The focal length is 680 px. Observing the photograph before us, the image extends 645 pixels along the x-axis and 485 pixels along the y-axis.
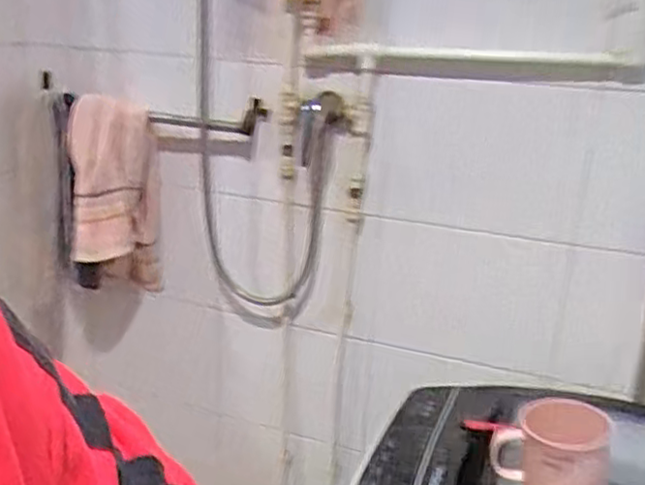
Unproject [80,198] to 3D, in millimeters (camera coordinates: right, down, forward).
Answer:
(-438, -80, 1223)

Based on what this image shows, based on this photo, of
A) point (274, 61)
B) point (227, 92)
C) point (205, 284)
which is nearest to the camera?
point (274, 61)

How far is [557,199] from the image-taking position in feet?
4.382

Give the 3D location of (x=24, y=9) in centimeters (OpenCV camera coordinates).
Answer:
(-52.2, -40.8, 118.4)

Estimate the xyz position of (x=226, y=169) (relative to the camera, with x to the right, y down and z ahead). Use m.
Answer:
(-0.164, -0.125, 1.151)

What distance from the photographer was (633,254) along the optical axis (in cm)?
102.3

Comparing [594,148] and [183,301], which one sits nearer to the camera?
[594,148]

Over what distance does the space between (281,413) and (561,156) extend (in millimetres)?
726

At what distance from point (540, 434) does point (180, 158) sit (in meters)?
0.750

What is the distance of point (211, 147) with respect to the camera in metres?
1.140

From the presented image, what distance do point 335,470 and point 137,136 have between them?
2.471 ft

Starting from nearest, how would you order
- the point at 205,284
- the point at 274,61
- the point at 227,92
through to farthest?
the point at 274,61, the point at 227,92, the point at 205,284

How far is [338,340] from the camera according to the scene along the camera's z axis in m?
1.266

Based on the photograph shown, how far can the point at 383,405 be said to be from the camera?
127.9cm

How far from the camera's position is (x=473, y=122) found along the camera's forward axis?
111.1 centimetres

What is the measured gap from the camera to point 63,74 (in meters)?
1.197

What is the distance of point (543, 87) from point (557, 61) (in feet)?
0.258

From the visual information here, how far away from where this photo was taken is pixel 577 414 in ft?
2.161

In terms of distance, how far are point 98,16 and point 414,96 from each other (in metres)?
0.603

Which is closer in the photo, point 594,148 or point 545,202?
point 594,148

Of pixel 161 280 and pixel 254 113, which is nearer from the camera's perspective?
pixel 254 113

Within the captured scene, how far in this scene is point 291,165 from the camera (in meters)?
1.120

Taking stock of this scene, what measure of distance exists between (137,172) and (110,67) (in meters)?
0.185
